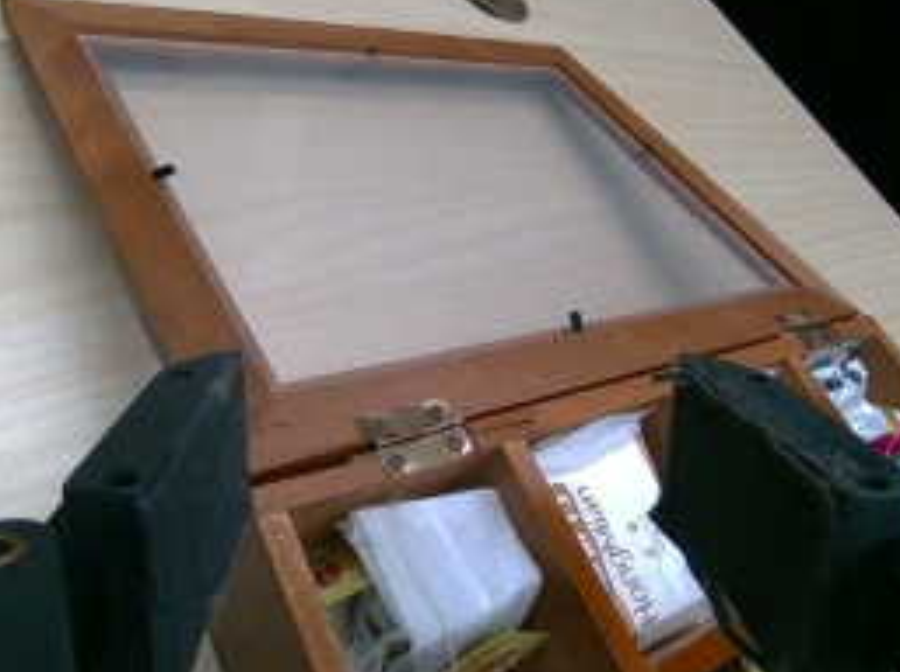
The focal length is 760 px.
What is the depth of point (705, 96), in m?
0.467
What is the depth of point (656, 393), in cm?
21.0
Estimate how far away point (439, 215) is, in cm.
28.6
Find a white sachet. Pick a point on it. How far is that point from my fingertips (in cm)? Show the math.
Where the fingertips would meet: pixel (460, 421), depth ~ 11.4 cm
White sachet: pixel (439, 547), depth ~ 16.2 cm
Forward = object depth - fingertip depth = 16.2 - 11.4 = 4.8 cm
Right of the fingertips ~ 0.0 cm
Down from the fingertips ~ 3.0 cm
Total distance = sqrt(forward**2 + right**2 + down**2) = sqrt(4.8**2 + 0.0**2 + 3.0**2) = 5.7 cm
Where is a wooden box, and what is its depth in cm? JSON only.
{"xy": [407, 222], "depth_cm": 27.9}
